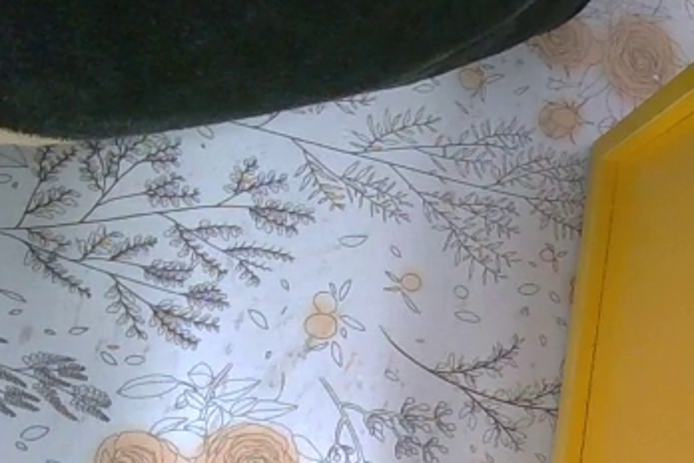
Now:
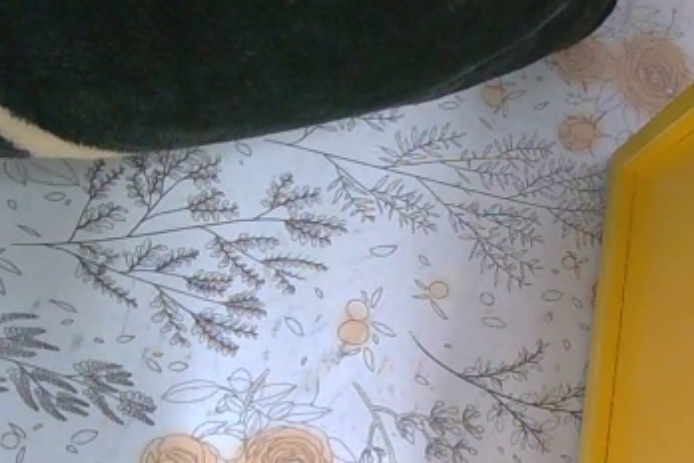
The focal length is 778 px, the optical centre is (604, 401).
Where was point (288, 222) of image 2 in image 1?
[252, 209]
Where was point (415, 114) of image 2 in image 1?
[388, 98]
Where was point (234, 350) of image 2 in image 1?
[194, 343]
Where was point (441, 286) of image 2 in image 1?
[413, 278]
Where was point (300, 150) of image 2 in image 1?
[266, 133]
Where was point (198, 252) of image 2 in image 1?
[156, 240]
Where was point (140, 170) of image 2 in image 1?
[94, 152]
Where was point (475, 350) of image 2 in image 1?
[448, 345]
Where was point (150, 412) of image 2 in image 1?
[105, 407]
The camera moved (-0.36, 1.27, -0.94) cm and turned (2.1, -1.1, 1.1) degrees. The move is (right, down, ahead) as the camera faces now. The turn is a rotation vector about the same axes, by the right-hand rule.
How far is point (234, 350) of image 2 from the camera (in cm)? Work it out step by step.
In image 1: (194, 343)
Lens distortion: small
Without the rotation = (194, 343) rotated by (-2.1, 1.1, -1.1) degrees = (213, 380)
Shift in y = 380 − 350 = 30 px
Pixels from centre = 380 − 401 = -21 px
Depth = (focal length × move down − pixels from centre × move ahead) ÷ shift = (778 × 1.27 − (-21) × (-0.94)) ÷ 30 = (988.06 − 19.74) ÷ 30 = 968.32 ÷ 30 = 32.3 cm
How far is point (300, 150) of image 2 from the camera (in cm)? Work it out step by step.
In image 1: (266, 133)
Lens distortion: small
Without the rotation = (266, 133) rotated by (-2.1, 1.1, -1.1) degrees = (283, 173)
Shift in y = 173 − 150 = 23 px
Pixels from centre = 173 − 401 = -228 px
Depth = (focal length × move down − pixels from centre × move ahead) ÷ shift = (778 × 1.27 − (-228) × (-0.94)) ÷ 23 = (988.06 − 214.32) ÷ 23 = 773.74 ÷ 23 = 33.6 cm
